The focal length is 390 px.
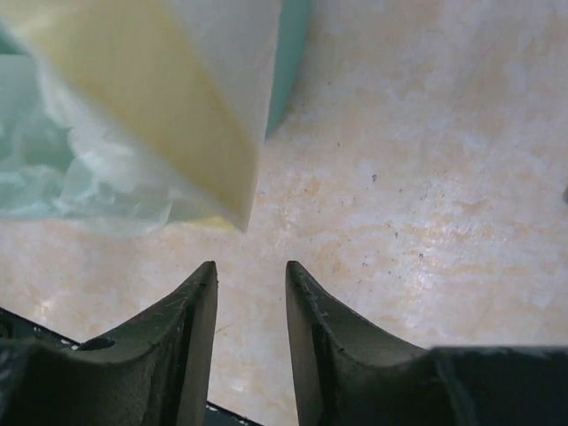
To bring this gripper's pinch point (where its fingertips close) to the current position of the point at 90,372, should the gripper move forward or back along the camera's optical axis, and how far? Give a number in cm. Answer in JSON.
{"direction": "back", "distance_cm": 10.8}

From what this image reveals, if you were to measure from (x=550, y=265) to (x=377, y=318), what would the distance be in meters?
0.154

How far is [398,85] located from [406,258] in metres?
0.155

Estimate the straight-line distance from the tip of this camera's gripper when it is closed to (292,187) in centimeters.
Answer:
22.9

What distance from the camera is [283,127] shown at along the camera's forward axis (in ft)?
1.189

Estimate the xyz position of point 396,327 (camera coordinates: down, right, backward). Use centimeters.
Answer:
(11.1, 10.8, -37.7)

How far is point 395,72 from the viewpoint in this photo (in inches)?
13.15

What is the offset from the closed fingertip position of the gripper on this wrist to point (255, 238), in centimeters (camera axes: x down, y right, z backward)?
(0.4, -1.7, -24.2)

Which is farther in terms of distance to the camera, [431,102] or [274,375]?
[274,375]

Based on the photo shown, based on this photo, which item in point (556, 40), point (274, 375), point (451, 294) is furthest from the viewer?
point (274, 375)

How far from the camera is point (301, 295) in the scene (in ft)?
0.354

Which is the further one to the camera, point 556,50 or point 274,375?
point 274,375

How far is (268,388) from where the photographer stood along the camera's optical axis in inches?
16.56

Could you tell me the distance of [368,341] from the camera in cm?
7.8

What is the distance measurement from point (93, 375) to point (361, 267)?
34.8cm

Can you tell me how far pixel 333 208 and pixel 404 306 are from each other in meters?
0.116

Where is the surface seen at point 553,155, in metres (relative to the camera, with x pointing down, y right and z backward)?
(-0.046, 0.218, -0.322)

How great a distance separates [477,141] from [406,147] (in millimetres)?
56

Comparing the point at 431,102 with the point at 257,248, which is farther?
the point at 257,248

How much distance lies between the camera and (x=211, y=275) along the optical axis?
0.414 ft

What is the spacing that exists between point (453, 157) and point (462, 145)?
0.47 inches

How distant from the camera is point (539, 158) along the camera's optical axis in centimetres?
32.5

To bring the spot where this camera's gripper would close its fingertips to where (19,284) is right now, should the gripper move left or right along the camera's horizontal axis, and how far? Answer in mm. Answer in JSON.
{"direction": "left", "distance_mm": 328}

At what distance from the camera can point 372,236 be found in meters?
0.365

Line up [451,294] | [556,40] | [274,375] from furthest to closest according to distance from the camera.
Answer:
[274,375]
[451,294]
[556,40]

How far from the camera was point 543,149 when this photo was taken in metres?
0.322

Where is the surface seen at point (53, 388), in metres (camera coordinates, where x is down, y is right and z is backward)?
(0.016, -0.022, -0.034)
